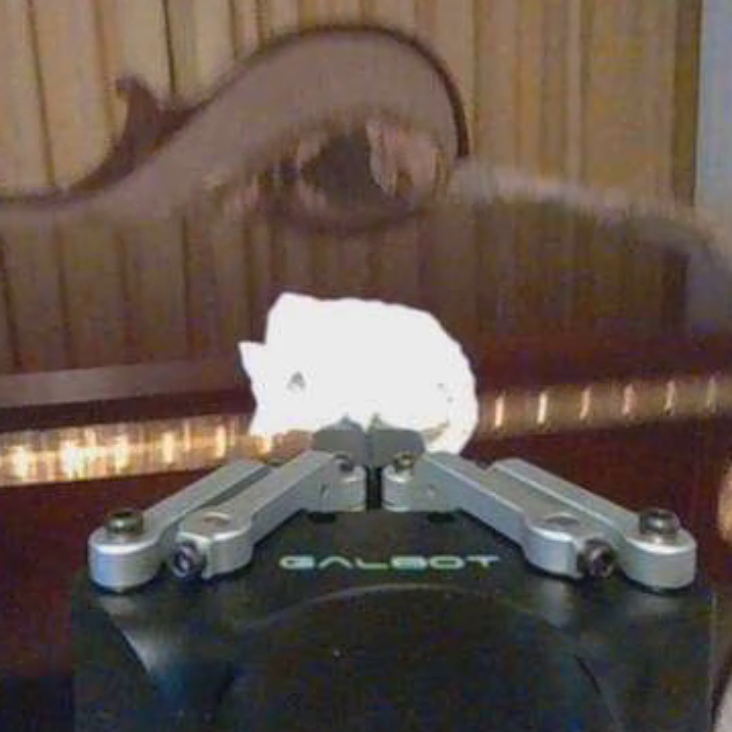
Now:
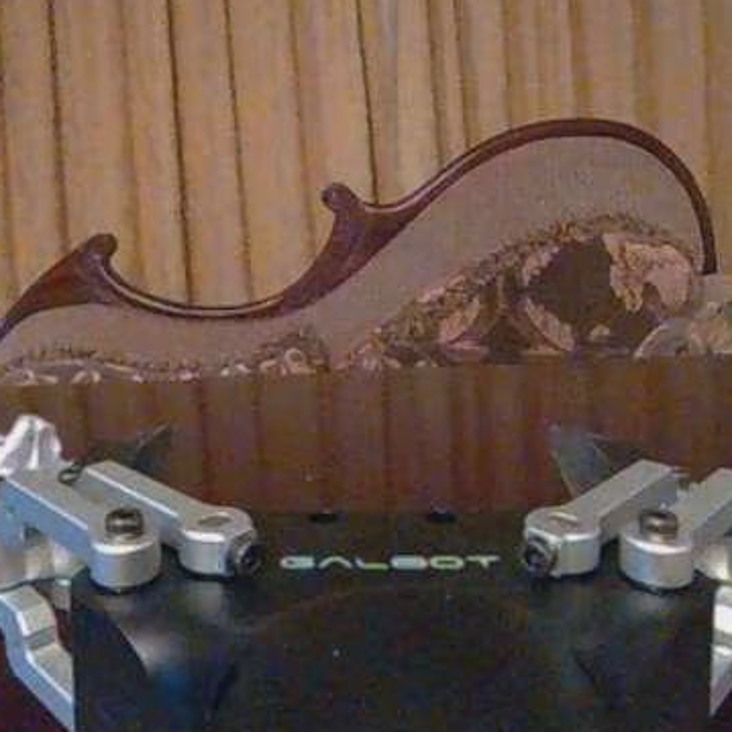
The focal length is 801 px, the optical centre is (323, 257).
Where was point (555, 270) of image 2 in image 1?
[325, 155]
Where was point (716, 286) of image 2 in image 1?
[467, 171]
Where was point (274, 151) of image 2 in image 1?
[71, 41]
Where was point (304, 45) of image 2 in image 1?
out of view
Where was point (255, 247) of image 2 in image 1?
[56, 137]
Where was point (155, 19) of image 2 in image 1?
out of view
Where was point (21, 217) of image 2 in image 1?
out of view
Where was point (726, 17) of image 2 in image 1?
out of view
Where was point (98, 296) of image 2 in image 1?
out of view
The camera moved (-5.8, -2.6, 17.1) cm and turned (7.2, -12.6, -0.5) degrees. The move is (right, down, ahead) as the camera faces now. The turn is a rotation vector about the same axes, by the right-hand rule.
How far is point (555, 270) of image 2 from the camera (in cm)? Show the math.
Match in image 1: (325, 155)
Lens distortion: small
Corrected for the turn = (325, 155) rotated by (-7.2, 12.6, 0.5) degrees = (504, 256)
Shift in x = 504 - 555 = -51 px
Pixels from centre = 504 - 323 = 181 px
Depth = (focal length * move right - pixels from centre * move ahead) / shift = (801 * (-5.8) - 181 * 17.1) / (-51) = (-4645.8 - 3095.1) / (-51) = -7740.9 / (-51) = 151.8 cm
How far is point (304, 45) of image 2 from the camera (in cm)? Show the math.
Match in image 1: out of view, so can't triangulate
Depth ~ 227.8 cm
